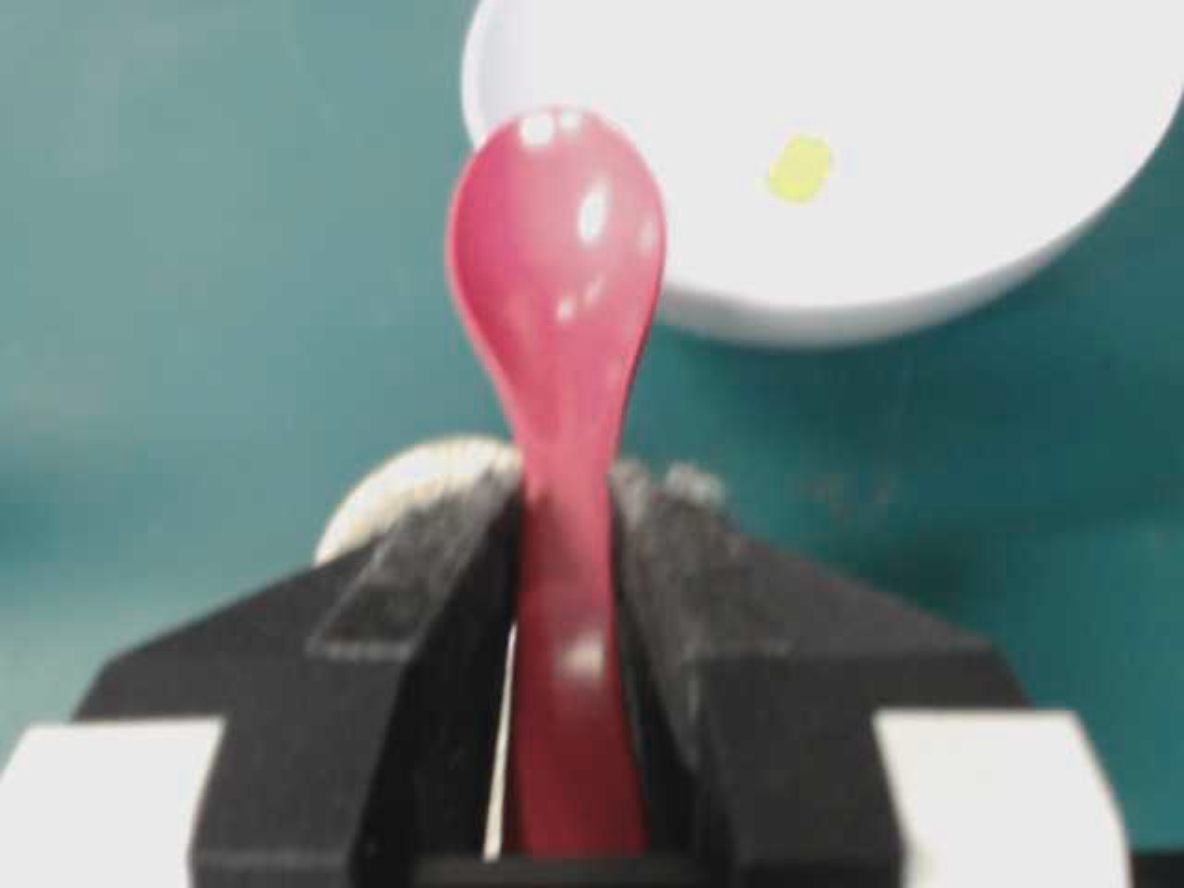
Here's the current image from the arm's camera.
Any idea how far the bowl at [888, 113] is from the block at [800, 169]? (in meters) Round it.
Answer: about 0.04 meters
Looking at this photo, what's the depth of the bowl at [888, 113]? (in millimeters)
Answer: about 318 millimeters
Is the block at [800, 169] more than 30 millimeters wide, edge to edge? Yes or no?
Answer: no
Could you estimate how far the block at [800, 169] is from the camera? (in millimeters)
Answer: about 304 millimeters
